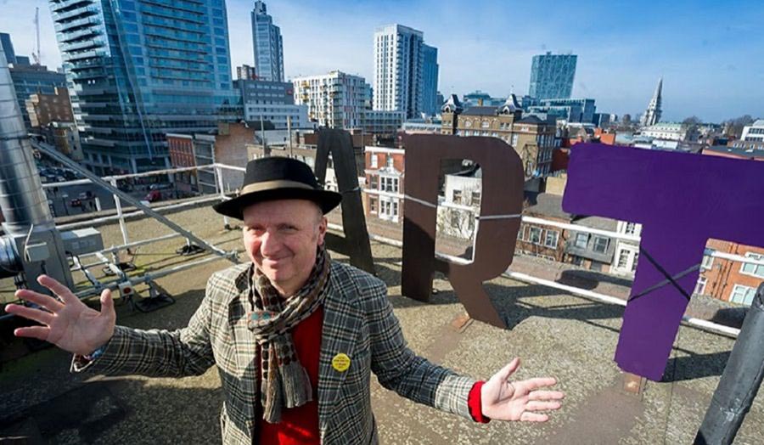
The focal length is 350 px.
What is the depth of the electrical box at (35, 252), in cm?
361.7
